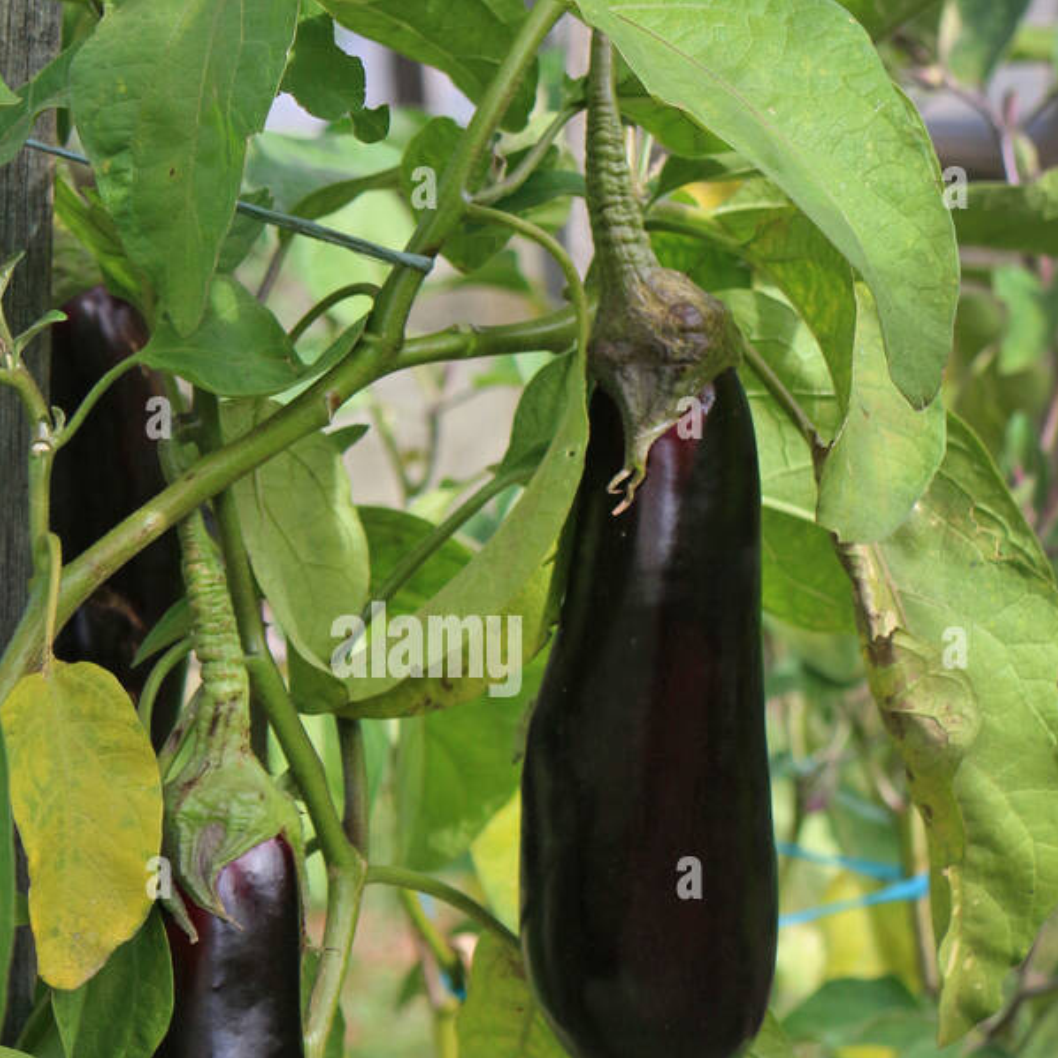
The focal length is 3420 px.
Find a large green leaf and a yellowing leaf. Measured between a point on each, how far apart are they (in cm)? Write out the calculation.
Large green leaf: pixel (979, 719), depth ~ 94.1 cm
Yellowing leaf: pixel (82, 814), depth ~ 86.6 cm
Gap in the image plane ~ 24.1 cm
Depth gap = 94.1 - 86.6 = 7.5 cm
Distance = sqrt(gap in the image plane**2 + depth gap**2) = sqrt(24.1**2 + 7.5**2) = 25.2 cm
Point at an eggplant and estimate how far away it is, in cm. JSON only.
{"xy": [655, 765], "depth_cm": 88.5}
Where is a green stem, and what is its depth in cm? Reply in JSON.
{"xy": [308, 398], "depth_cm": 89.5}
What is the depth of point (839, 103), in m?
0.799
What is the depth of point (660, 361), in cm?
88.9
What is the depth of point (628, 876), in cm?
88.9
